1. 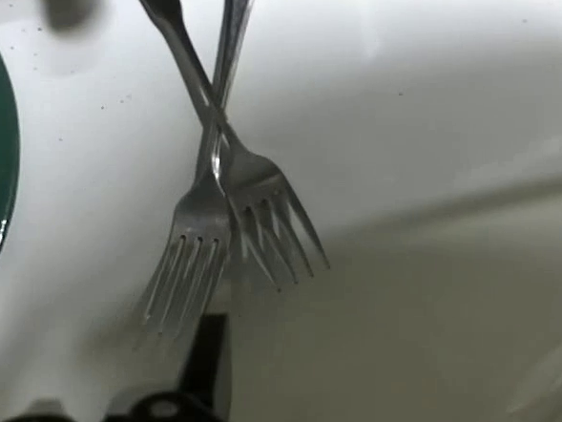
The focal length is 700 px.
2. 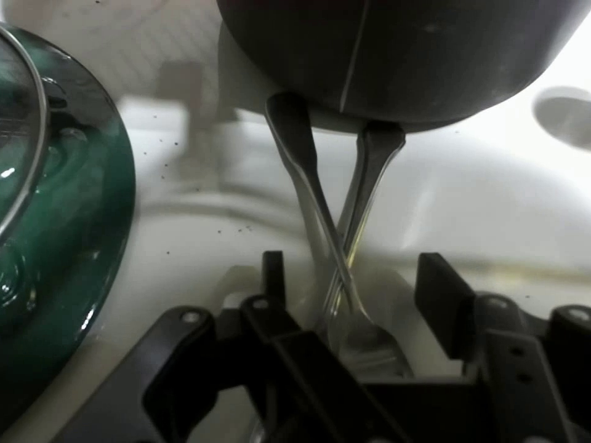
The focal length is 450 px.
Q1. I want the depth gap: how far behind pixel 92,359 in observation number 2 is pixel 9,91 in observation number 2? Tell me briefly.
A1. It's 2.5 centimeters deeper.

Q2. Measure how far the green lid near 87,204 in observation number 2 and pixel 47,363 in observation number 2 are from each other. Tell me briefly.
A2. It comes to 5.9 centimeters.

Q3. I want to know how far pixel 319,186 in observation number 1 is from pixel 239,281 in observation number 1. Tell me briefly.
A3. Around 4.8 centimeters, point to point.

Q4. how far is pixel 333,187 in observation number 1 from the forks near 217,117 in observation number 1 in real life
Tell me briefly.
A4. About 5.6 centimeters.

